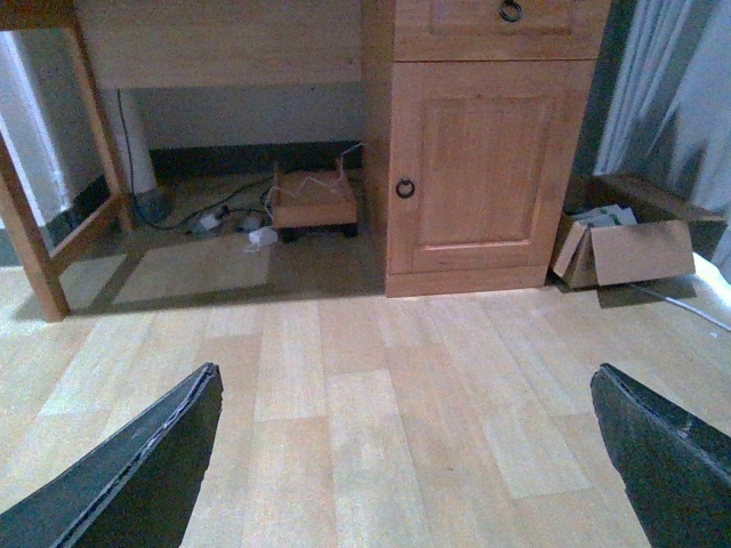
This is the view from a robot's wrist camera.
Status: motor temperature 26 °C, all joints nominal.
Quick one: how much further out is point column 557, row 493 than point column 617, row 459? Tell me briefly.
Around 57.0 cm deeper.
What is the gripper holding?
Nothing; it's empty.
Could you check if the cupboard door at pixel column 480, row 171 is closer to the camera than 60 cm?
no
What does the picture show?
It shows a room with a wooden desk, cables and a small wooden stand beneath it, an open cardboard box to the right, and two dark gripper fingers in the foreground.
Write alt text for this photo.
A wooden desk with a cupboard stands on a pale wood floor, beside an open cardboard box.
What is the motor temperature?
26 °C
